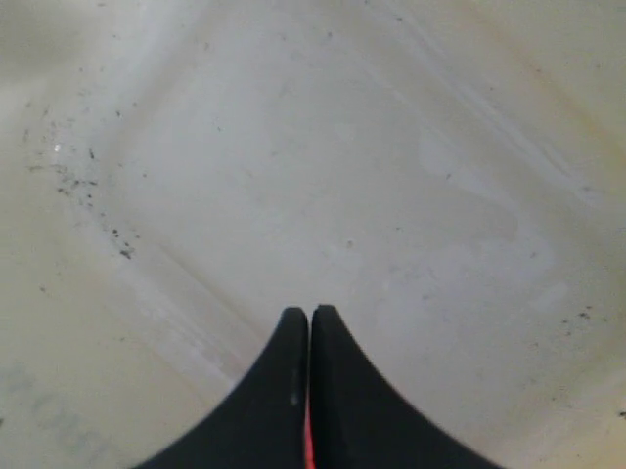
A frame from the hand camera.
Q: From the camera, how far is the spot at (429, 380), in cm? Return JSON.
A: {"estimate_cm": 18.3}
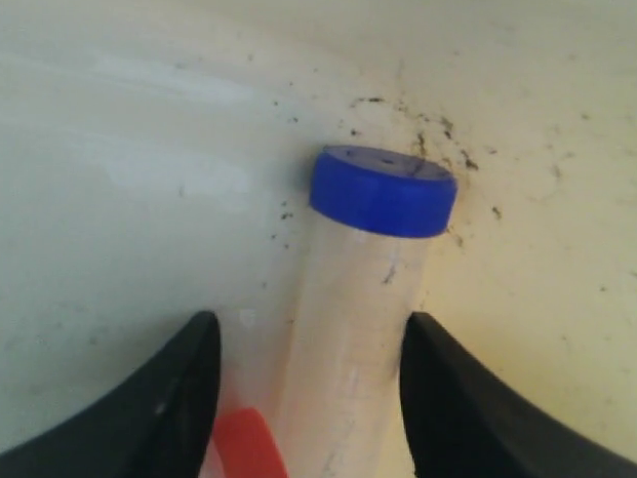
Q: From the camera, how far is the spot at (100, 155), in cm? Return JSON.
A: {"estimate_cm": 9.9}
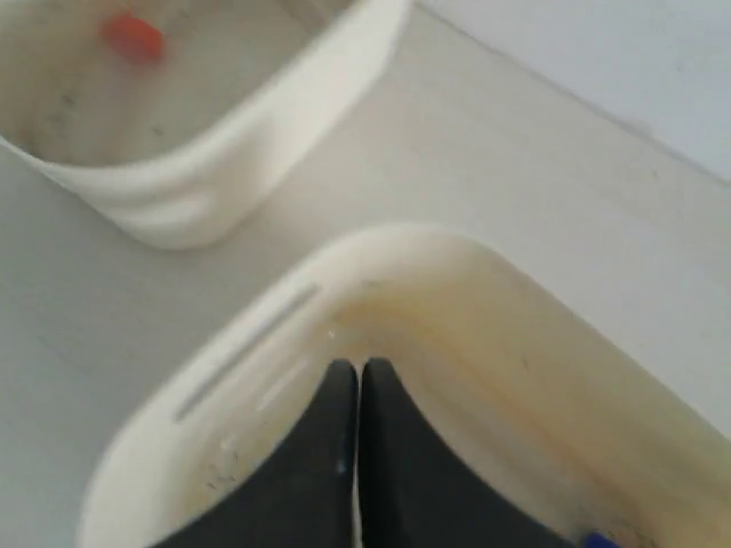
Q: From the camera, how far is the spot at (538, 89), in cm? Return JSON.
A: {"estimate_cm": 40.5}
